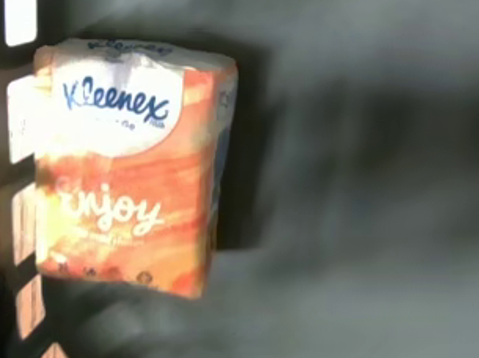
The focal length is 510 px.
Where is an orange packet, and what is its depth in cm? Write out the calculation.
Pixel: (134, 94)
Opposite edges: (37, 149), (218, 176)
Size in pixels = sqrt((218 - 37)**2 + (176 - 149)**2) = 183 px
Real size ~ 5.2 cm
Depth = focal length * real size / size in pixels = 510 * 5.2 / 183 = 14.5 cm
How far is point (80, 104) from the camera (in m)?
0.138
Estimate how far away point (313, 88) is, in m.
0.158
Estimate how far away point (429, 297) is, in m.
0.175
